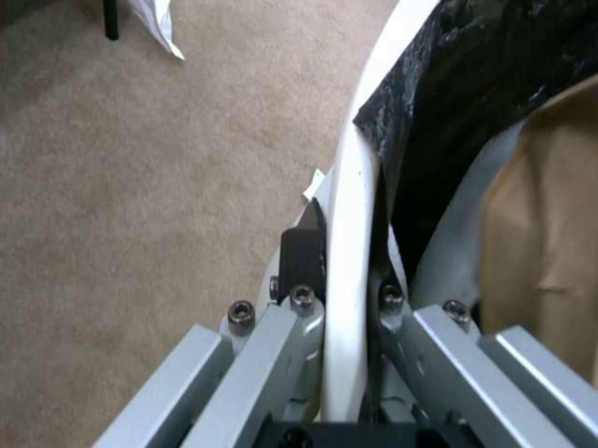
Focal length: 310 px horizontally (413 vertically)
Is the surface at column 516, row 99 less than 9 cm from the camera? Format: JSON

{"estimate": false}

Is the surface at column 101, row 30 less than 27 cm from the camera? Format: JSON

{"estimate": false}

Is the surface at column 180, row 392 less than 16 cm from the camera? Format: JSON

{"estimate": true}

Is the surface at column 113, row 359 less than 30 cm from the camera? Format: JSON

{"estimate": false}

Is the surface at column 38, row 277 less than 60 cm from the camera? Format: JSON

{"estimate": true}

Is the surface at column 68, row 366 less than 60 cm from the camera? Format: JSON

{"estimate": true}

